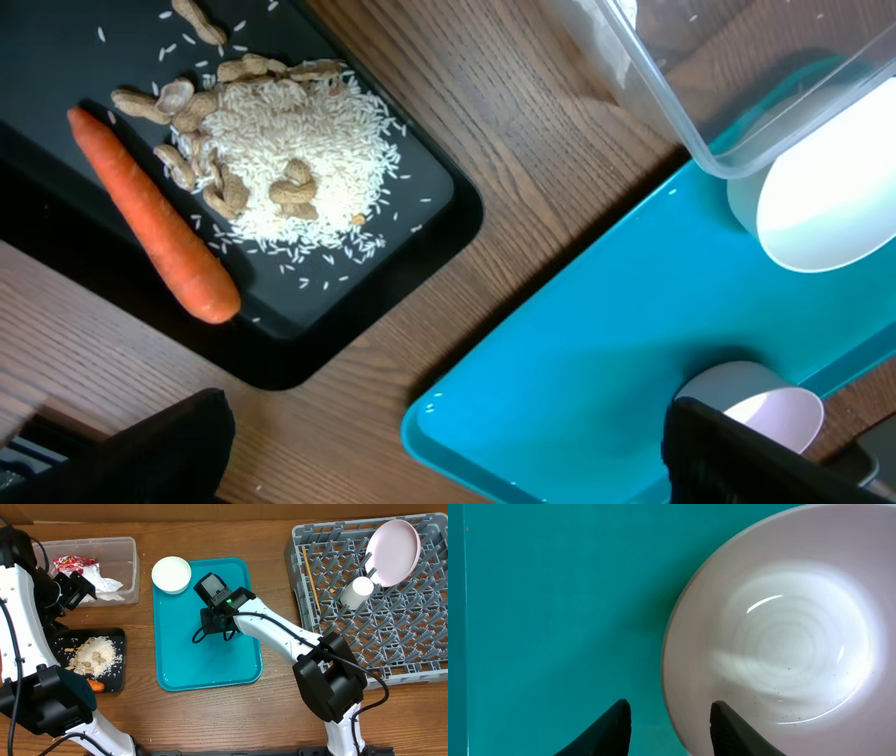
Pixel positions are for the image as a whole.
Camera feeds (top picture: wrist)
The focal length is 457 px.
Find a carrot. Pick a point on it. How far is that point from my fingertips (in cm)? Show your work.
Where the fingertips would meet: at (446, 414), depth ~ 9.5 cm
Carrot: at (155, 217), depth ~ 24.5 cm
Ahead = object depth - fingertip depth = 24.5 - 9.5 = 15.0 cm
Right of the fingertips ~ -16.0 cm
Down from the fingertips ~ -5.3 cm
Total distance = sqrt(ahead**2 + right**2 + down**2) = sqrt(15.0**2 + (-16.0)**2 + (-5.3)**2) = 22.6 cm
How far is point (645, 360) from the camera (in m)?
0.380
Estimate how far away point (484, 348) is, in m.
0.345
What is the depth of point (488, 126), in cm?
26.9
